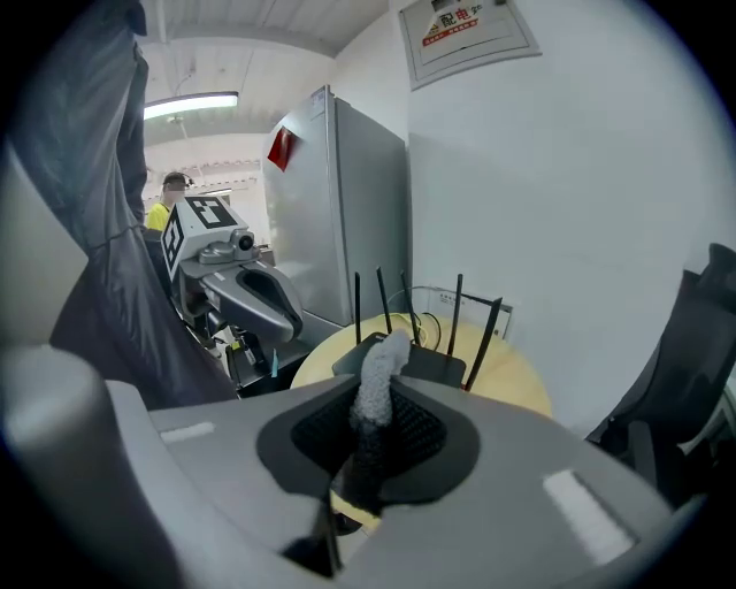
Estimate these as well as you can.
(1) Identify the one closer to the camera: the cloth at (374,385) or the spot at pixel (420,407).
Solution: The spot at pixel (420,407).
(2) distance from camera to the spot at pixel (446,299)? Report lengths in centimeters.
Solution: Approx. 62.1 cm.
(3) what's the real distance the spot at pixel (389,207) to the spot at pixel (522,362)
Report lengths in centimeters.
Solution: Approx. 73.7 cm.
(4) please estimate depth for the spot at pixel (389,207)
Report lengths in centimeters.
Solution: Approx. 72.0 cm.
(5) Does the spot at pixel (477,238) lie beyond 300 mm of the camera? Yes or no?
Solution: Yes.
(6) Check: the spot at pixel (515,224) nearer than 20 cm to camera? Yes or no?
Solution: No.
